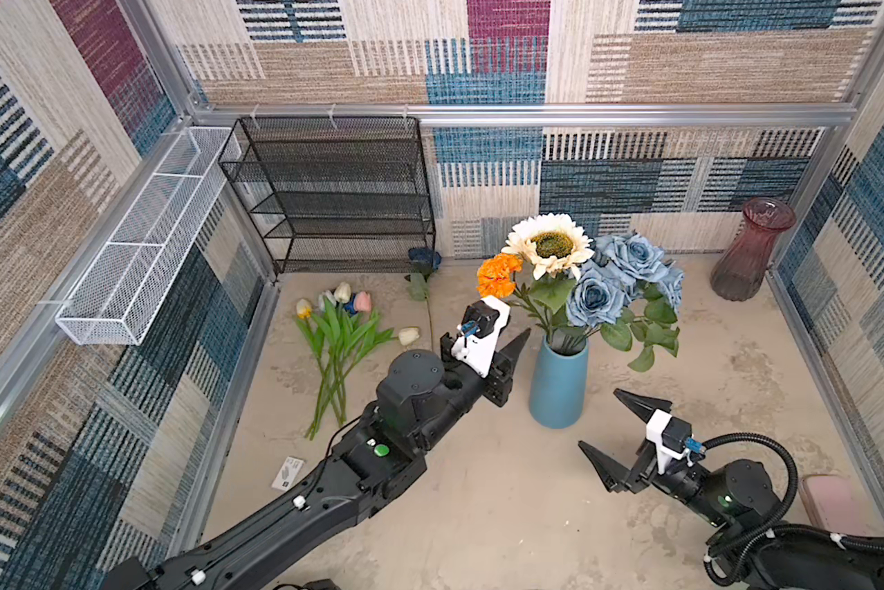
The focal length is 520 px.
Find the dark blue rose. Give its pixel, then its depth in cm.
(427, 256), 117.4 cm
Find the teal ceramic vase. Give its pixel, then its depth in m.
(559, 384), 0.843 m
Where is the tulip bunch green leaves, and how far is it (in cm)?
(346, 326), 107.3 cm
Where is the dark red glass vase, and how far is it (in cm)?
(739, 268), 110.5 cm
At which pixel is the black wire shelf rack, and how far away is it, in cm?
(326, 194), 113.0 cm
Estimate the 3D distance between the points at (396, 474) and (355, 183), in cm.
74.8
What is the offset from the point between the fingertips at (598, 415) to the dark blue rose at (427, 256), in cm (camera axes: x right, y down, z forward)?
-30.6, -27.1, 43.0
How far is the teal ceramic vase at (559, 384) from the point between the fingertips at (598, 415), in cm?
11.3
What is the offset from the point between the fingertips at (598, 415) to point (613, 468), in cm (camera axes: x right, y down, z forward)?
0.8, 5.7, -6.1
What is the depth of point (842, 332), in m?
1.050
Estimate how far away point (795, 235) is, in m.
1.208
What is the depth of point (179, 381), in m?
0.917
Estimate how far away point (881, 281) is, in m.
0.935
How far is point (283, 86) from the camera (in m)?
0.933
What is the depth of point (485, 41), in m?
0.884
